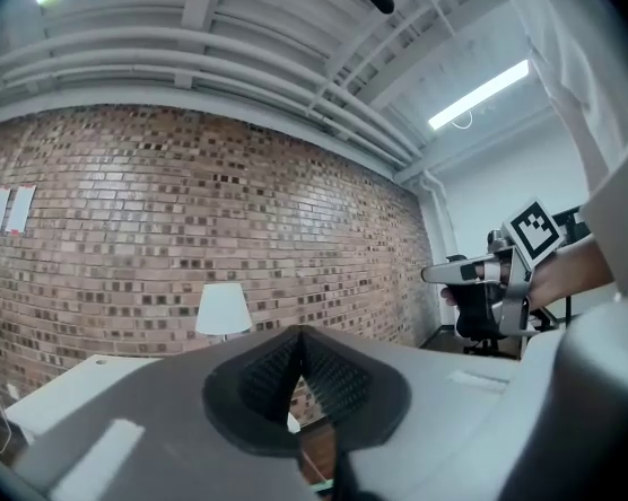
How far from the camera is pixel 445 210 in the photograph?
7.674ft

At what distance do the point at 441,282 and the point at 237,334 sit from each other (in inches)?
37.56

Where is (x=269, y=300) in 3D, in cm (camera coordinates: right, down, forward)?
(-26.4, 30.4, 98.0)

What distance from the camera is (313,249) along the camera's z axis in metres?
1.24

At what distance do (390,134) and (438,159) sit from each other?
31.01 inches

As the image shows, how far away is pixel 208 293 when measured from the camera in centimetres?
54.6

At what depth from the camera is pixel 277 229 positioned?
1106 millimetres

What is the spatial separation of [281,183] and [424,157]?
2.20 meters

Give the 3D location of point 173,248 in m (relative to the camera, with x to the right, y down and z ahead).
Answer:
(-0.731, -0.002, 0.724)

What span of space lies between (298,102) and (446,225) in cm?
263.9

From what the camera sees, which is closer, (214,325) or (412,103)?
(214,325)

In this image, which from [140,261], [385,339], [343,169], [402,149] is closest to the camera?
[140,261]

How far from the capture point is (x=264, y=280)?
0.99 m

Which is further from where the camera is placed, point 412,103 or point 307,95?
point 412,103

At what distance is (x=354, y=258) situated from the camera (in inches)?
58.13

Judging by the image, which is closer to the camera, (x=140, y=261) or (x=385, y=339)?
(x=140, y=261)

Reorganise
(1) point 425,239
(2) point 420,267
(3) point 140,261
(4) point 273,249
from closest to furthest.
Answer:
(3) point 140,261 < (4) point 273,249 < (2) point 420,267 < (1) point 425,239

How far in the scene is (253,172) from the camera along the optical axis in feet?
3.57

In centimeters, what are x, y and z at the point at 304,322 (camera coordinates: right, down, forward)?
(-5.8, 47.5, 108.2)

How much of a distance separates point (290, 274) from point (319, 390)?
1026 millimetres

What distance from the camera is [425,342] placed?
203.3 cm

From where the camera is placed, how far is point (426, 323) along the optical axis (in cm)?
212.4

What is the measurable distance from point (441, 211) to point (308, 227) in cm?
239.4
